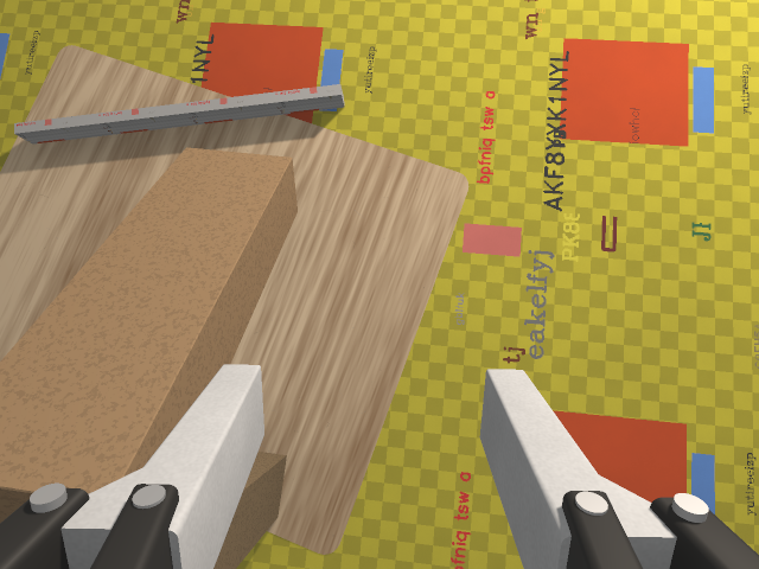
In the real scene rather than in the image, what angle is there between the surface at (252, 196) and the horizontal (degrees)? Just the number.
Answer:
38
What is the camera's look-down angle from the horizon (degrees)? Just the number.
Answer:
81
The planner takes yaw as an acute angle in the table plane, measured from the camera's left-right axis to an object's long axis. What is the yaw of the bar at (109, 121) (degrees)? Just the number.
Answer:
5
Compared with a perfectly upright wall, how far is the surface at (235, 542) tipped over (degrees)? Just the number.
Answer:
0
